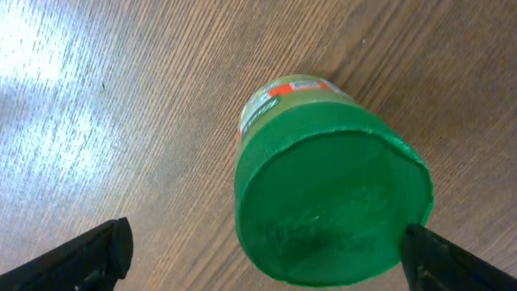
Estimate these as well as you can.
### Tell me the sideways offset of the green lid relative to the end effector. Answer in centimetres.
2.4 right

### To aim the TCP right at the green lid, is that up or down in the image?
up

